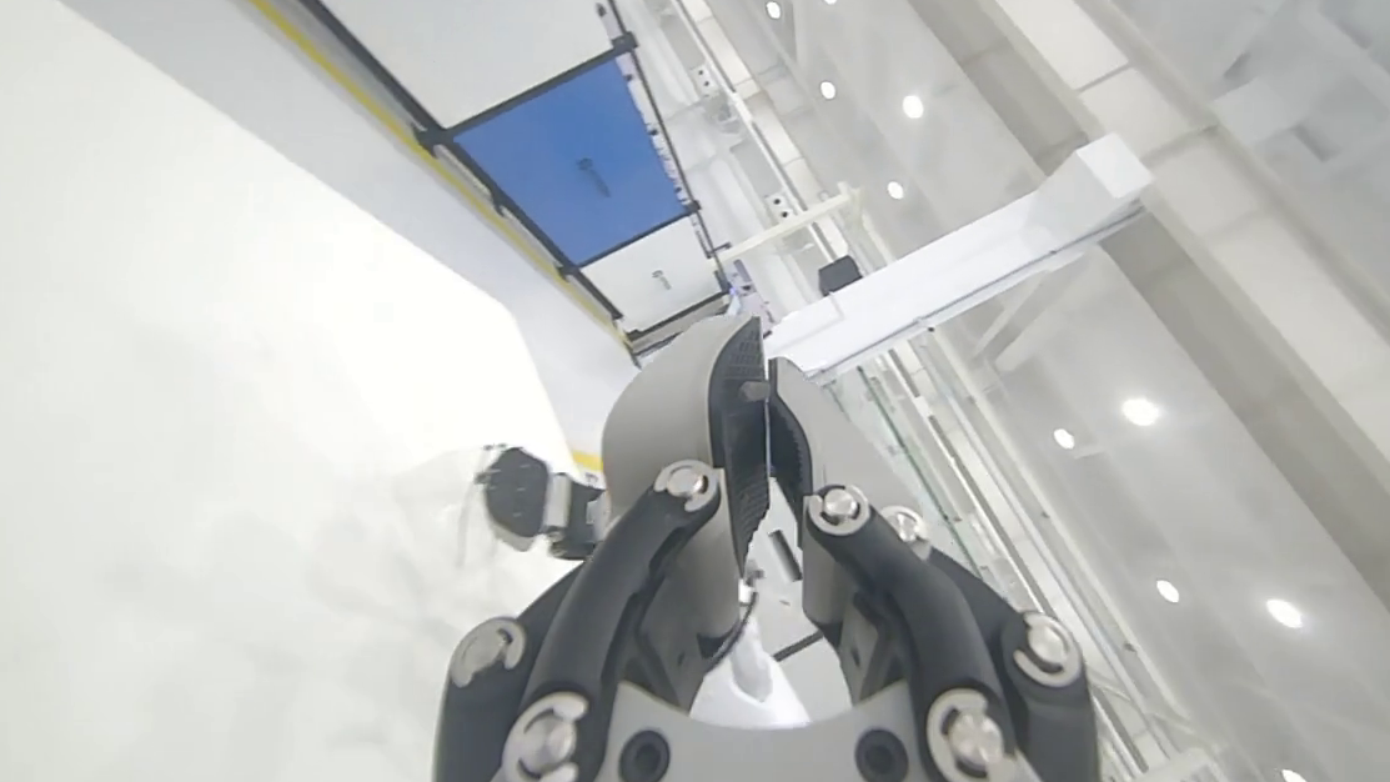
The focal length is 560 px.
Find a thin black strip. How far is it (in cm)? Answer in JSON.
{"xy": [620, 45], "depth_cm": 230.9}
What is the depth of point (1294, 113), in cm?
246.9
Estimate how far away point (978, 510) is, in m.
5.251
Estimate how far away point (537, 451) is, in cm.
66.5
